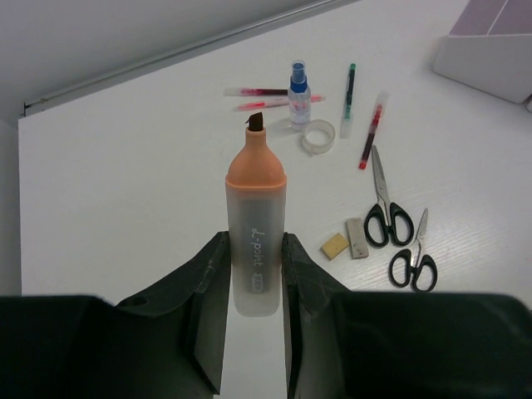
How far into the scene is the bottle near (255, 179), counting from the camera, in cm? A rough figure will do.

approximately 12 cm

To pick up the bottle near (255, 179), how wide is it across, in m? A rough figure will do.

approximately 0.02 m

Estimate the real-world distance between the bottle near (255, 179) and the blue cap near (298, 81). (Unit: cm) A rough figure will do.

approximately 34 cm

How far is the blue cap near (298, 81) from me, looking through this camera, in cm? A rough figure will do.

approximately 42 cm

